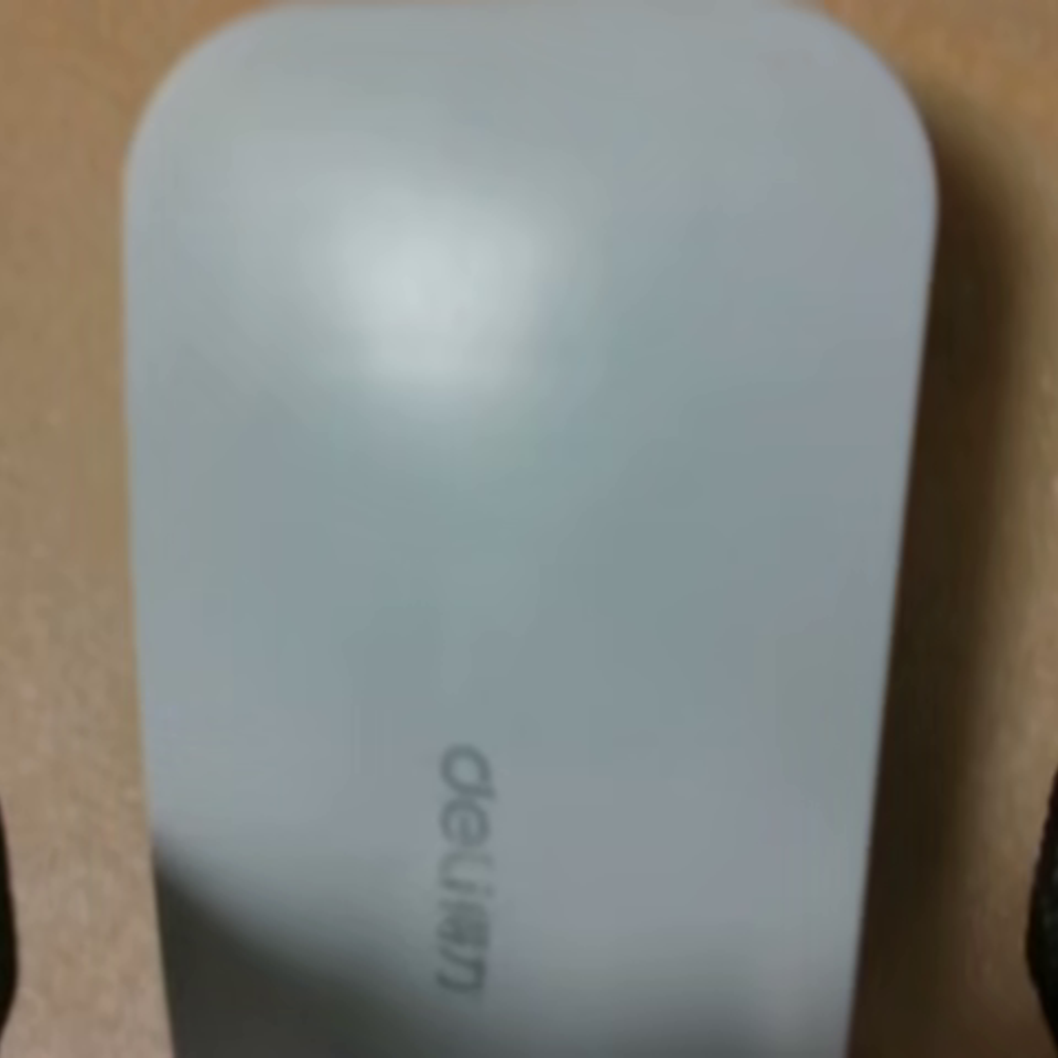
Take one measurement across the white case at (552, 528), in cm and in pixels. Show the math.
True size ≈ 5.8 cm
Edge pixels: (133, 528), (900, 528)
Apparent size = 900 − 133 = 767 px
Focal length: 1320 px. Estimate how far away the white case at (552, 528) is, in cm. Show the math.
Distance = focal length × true size ÷ apparent size = 1320 × 5.8 ÷ 767 = 10.0 cm
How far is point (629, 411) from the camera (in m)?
0.094
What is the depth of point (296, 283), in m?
0.097
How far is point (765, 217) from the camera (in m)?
0.089
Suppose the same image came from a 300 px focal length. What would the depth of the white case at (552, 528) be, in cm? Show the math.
Distance = focal length × true size ÷ apparent size = 300 × 5.8 ÷ 767 = 2.3 cm
